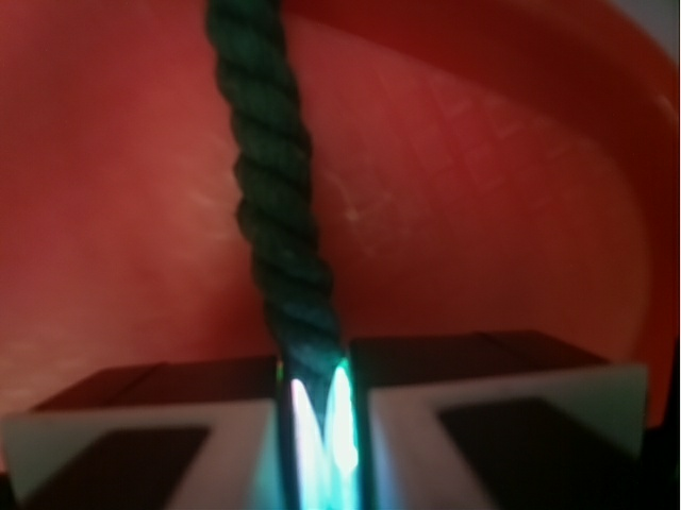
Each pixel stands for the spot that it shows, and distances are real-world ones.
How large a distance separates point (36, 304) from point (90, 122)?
0.132 feet

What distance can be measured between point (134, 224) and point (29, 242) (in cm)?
2.3

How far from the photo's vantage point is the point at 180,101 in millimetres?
70

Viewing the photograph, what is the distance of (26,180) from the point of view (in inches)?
2.67

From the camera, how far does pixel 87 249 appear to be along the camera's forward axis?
7.1cm

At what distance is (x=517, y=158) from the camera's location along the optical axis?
7.8cm

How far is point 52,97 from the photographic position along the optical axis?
66mm

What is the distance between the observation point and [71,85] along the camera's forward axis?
0.219ft

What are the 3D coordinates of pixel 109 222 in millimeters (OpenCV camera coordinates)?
(-44, -8, 71)

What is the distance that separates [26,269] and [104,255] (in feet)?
0.059

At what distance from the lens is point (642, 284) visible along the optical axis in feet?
0.279

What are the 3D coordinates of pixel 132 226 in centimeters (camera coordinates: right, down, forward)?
(-4.0, -0.7, 7.2)

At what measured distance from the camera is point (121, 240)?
72 millimetres

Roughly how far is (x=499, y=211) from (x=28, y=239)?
0.103m

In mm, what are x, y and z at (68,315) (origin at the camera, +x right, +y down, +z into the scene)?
(-55, 12, 72)

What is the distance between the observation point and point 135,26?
0.067 metres

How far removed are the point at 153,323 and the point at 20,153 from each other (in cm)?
4.5
